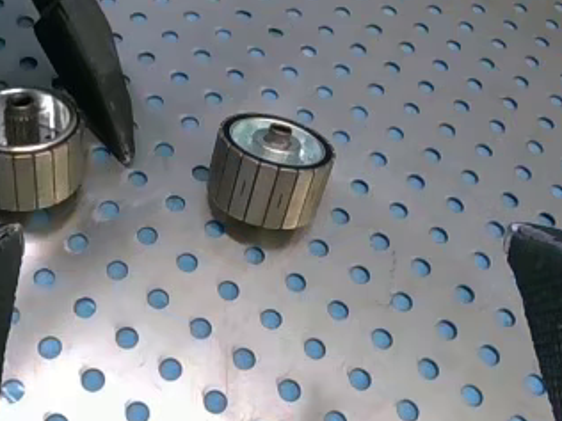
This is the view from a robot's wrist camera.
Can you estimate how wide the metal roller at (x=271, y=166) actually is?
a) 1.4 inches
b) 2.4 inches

a)

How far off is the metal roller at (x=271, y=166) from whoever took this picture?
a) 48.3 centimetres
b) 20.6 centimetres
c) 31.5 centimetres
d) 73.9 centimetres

b)

